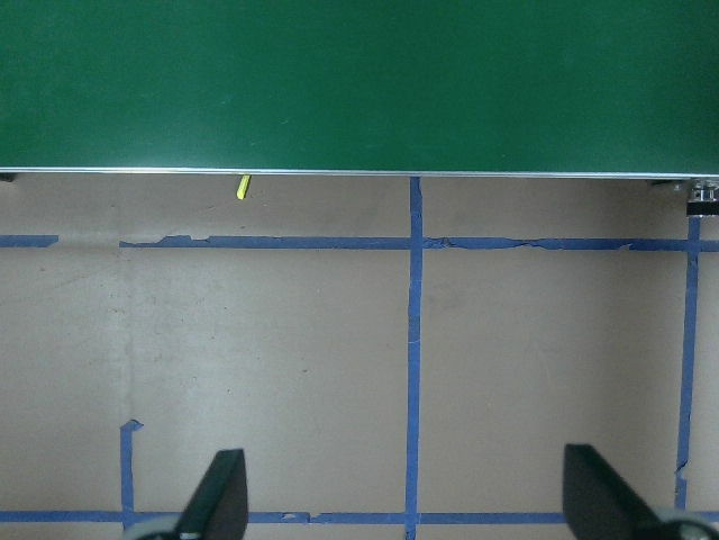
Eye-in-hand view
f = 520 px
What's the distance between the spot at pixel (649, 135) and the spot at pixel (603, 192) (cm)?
8.1 centimeters.

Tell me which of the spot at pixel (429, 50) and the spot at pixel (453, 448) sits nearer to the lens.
The spot at pixel (429, 50).

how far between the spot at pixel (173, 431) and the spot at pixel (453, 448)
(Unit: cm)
24.6 centimeters.

